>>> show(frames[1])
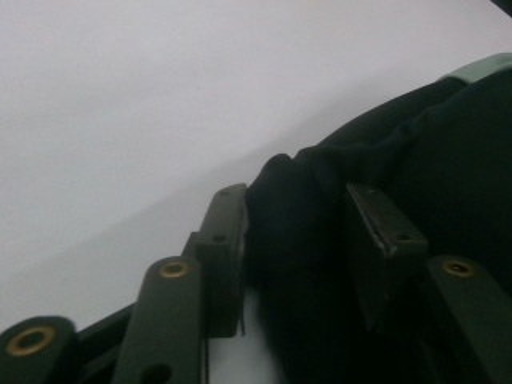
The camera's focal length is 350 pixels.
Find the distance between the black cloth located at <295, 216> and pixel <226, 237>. That's roughly 29 mm.
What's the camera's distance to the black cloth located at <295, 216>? Around 100 mm.
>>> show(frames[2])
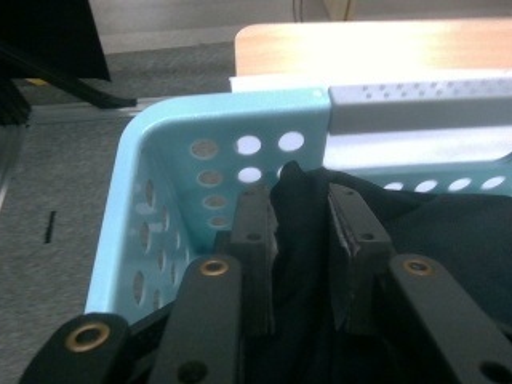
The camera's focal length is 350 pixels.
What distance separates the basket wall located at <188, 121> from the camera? Roughly 113 mm.
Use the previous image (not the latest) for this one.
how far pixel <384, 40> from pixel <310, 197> My estimate is 173 mm.
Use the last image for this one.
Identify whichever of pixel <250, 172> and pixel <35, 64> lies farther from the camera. Pixel <35, 64>, it's more distant.
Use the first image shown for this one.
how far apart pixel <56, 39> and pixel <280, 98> They're about 94 mm apart.
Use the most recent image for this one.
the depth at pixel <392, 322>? Depth: 66 mm.
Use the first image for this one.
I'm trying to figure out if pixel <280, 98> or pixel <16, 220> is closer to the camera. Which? Pretty sure it's pixel <16, 220>.
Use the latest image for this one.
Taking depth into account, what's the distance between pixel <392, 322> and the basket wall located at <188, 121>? 83 mm
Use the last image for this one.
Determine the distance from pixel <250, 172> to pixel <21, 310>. Looks like 938 mm.
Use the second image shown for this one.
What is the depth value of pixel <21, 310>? Approximately 824 mm.
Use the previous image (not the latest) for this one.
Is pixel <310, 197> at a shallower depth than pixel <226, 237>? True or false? false
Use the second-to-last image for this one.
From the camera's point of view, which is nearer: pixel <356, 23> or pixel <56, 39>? Pixel <56, 39>, I think.
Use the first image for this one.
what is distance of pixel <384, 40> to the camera Looks like 228 mm.
